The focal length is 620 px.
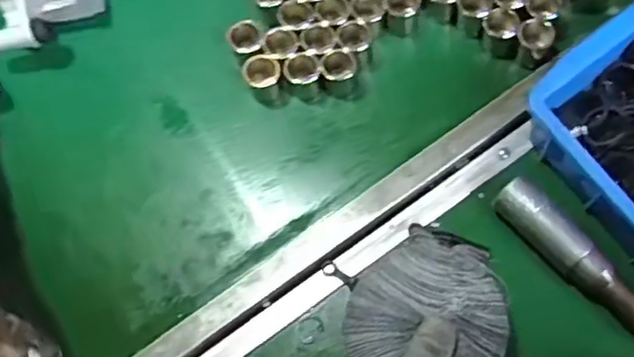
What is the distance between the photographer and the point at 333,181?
17.26 inches

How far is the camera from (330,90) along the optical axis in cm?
46.3

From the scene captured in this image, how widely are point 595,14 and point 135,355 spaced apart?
1.352 feet

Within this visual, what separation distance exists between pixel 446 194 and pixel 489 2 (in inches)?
5.54

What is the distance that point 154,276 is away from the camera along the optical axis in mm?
432

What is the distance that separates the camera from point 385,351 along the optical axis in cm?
37.5

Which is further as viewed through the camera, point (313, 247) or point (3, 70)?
point (3, 70)

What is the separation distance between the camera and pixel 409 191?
42.4 centimetres

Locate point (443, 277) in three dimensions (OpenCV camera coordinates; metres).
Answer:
(0.081, 0.063, 0.385)

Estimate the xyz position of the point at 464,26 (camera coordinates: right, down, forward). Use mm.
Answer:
(109, -112, 458)

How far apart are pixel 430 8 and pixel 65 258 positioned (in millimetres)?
314

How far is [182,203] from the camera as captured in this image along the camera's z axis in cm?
44.7

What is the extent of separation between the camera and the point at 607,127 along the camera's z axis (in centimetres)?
40.6

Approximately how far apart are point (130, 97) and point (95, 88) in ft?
0.09

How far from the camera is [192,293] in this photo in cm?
42.8

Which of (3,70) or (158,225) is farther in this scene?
(3,70)

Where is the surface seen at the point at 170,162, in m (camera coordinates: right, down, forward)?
(-0.102, -0.010, 0.459)

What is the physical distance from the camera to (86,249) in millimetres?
443

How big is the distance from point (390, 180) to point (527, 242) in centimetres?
10.3

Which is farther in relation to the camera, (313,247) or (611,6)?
(611,6)

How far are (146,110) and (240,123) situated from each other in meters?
0.07
